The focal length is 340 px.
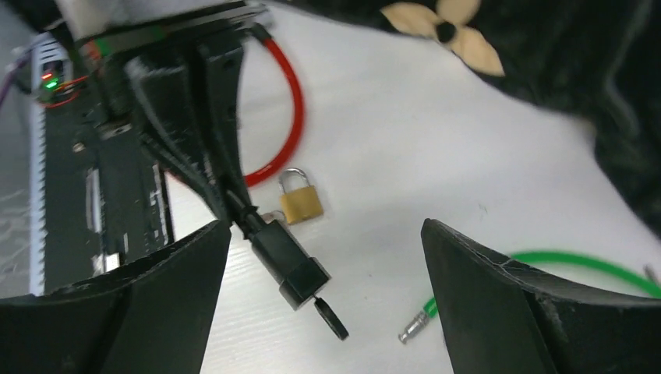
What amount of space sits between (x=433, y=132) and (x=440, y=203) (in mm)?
86

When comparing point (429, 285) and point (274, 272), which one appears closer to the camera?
point (274, 272)

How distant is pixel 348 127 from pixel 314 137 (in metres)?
0.040

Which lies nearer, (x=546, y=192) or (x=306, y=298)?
(x=306, y=298)

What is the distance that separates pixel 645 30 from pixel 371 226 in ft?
0.943

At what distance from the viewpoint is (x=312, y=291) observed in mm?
187

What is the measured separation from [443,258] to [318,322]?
21.2cm

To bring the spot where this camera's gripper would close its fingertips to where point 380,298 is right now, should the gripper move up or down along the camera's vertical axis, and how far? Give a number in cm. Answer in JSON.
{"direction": "down", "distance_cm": 8.6}

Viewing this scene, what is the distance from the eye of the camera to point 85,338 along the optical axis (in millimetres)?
61

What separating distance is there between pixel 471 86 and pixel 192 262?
394 mm

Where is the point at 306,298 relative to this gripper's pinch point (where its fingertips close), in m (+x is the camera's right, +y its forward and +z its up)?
(-0.011, 0.036, -0.044)

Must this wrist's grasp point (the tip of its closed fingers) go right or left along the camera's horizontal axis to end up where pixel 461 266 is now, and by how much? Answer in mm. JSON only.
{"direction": "right", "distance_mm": 43}

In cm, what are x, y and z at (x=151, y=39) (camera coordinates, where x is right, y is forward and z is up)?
(-7.7, 14.6, 6.5)

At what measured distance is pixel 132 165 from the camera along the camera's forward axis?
1.175ft

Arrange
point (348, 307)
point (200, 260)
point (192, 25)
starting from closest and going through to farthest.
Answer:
point (200, 260)
point (192, 25)
point (348, 307)

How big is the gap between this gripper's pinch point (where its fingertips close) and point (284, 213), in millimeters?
187

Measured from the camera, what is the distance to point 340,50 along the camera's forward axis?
1.381 feet

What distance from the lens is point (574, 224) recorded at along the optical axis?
1.114 feet

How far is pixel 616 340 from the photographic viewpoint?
52 millimetres

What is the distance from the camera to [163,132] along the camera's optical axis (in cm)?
16.9

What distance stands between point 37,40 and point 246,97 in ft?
0.926

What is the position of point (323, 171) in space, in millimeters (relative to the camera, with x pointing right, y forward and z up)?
(-6, 359, 17)

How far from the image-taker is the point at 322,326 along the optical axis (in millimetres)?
302

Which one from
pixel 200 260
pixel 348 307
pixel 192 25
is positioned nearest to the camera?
pixel 200 260

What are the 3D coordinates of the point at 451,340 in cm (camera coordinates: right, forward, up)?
(4.2, 11.4, -5.2)

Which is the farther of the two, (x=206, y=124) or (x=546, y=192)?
(x=546, y=192)

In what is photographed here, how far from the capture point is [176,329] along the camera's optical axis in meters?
0.097
